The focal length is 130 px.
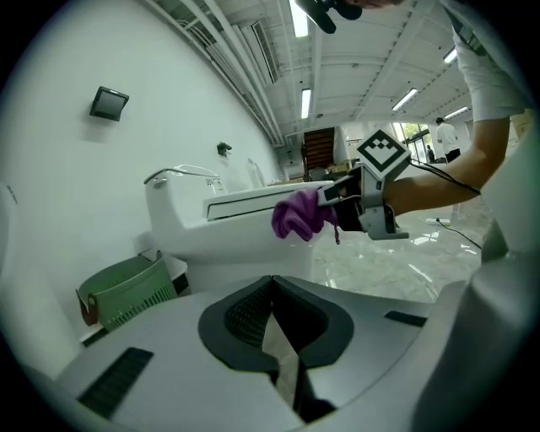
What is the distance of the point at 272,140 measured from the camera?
4395 mm

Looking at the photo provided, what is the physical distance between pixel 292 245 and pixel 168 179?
0.476m

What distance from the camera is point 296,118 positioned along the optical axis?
355.0 cm

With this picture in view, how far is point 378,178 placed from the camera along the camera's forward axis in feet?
0.445

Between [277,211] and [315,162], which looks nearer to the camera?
[277,211]

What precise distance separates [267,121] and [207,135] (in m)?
2.683

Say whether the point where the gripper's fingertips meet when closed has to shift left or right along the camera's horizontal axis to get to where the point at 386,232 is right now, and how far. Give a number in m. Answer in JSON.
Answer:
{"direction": "right", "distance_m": 0.162}

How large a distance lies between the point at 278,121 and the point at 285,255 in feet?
15.092

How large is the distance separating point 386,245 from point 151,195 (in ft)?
4.254

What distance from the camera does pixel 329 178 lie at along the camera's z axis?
3.941 m

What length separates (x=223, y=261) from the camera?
1.374 feet

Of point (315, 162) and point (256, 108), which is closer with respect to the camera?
point (256, 108)

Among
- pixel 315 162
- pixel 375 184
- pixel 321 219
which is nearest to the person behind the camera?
pixel 375 184

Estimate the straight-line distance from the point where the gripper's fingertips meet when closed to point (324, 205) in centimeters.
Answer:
15.7

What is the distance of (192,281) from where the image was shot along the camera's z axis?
498 millimetres

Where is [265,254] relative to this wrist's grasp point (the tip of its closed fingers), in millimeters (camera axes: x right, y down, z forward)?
(-22, 69, 273)

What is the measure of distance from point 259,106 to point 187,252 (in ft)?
10.661

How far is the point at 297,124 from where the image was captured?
12.917 feet

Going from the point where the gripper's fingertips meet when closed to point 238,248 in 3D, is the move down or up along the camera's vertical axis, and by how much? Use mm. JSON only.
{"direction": "down", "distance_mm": 47}

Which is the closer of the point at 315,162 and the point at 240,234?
the point at 240,234

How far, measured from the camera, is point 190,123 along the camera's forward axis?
2.816ft

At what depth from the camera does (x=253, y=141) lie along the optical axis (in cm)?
257.7

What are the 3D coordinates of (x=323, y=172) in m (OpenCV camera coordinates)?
(1.949, -1.540, 4.327)

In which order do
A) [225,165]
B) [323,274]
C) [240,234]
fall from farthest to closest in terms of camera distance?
[225,165], [323,274], [240,234]

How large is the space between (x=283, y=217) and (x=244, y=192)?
14.4 cm

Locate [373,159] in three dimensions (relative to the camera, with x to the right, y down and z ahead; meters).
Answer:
(0.142, -0.076, 0.140)

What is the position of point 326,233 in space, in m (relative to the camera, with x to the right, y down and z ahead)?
(0.550, 0.180, 1.168)
